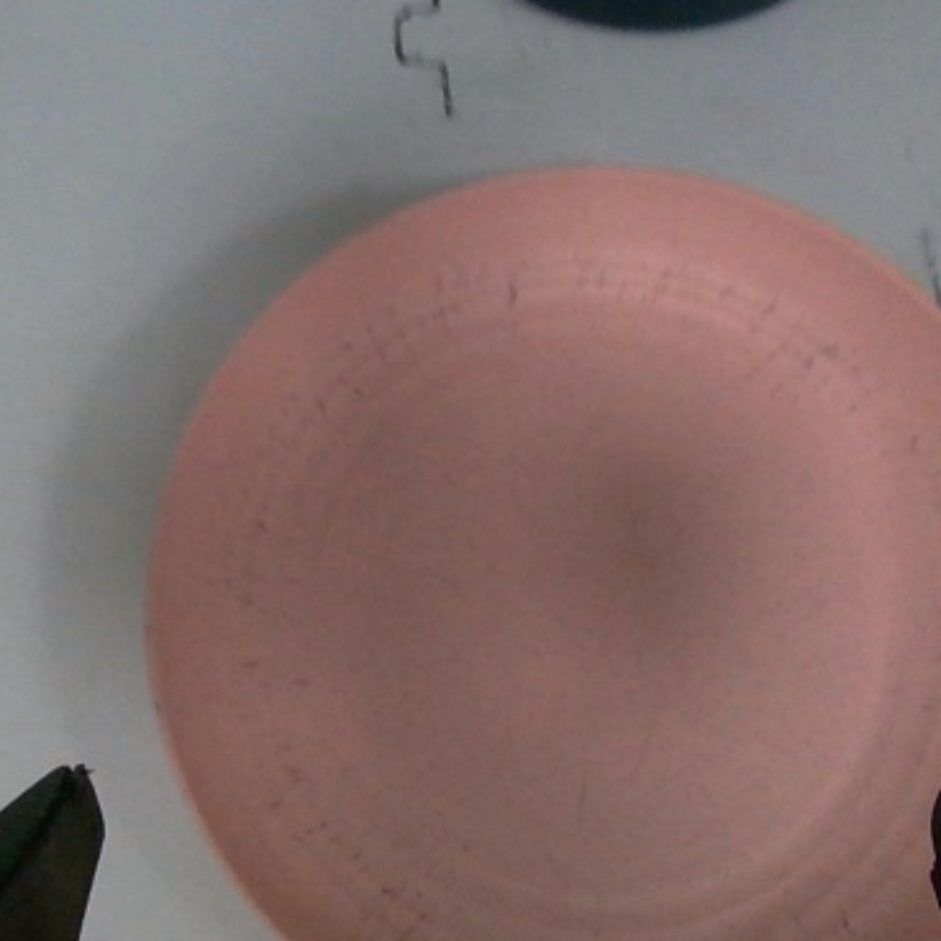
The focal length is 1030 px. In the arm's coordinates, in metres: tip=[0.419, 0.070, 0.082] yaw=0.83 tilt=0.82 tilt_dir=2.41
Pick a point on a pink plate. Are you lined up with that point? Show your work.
Pink plate: pixel (611, 552)
Spot straight below the gripper: (428, 835)
Offset right in the picture ≈ 0.048 m
Offset up in the picture ≈ 0.074 m
Picture right, in the arm's axes = (cos(yaw), sin(yaw)) = (cos(0.83), sin(0.83)) = (0.675, 0.738)
Picture up, in the arm's axes = (-sin(yaw), cos(yaw)) = (-0.738, 0.675)
Move = offset right × picture right + offset up × picture up = 0.048 × (0.675, 0.738) + 0.074 × (-0.738, 0.675) = (-0.022, 0.085) m
New position = tip + move = (0.419, 0.070) + (-0.022, 0.085) = (0.397, 0.155) m
Distance to move = √((-0.022)² + 0.085²) = 0.088 m
Lined up (within 0.02 m)? 0.088 ≥ 0.02, so no
